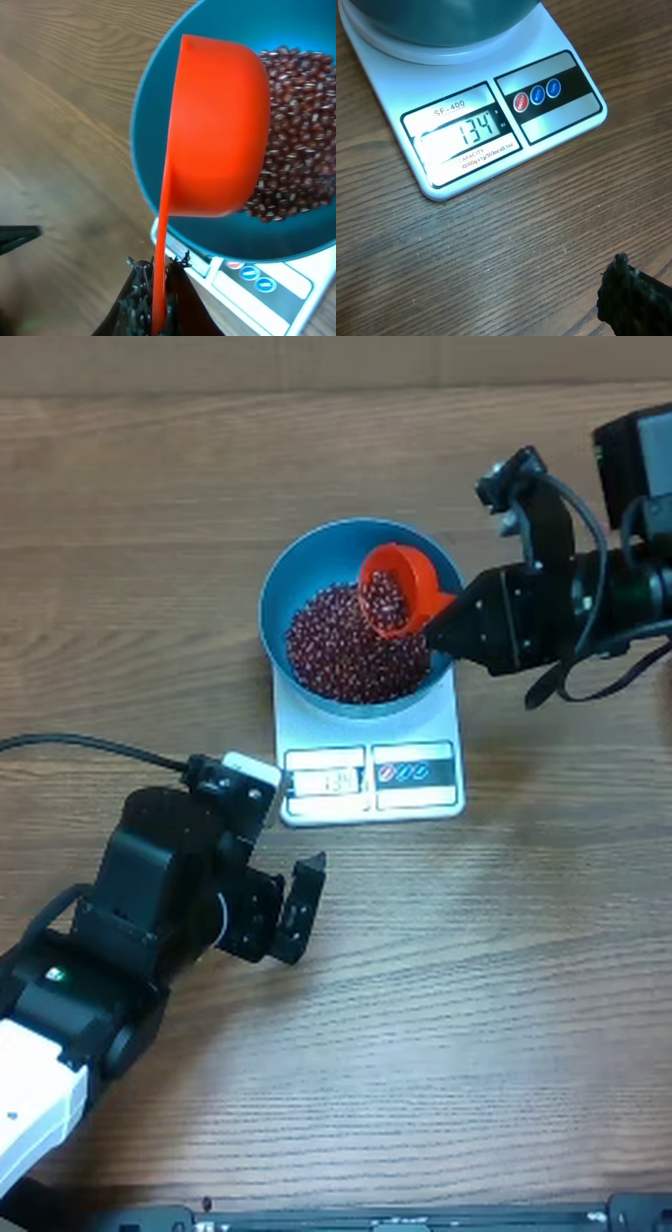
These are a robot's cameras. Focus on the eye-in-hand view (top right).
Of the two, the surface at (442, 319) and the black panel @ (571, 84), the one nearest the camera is the surface at (442, 319).
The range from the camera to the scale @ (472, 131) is 20.6 centimetres.
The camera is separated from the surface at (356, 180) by 19.6 centimetres.
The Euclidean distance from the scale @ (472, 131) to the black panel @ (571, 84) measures 8.6 centimetres.
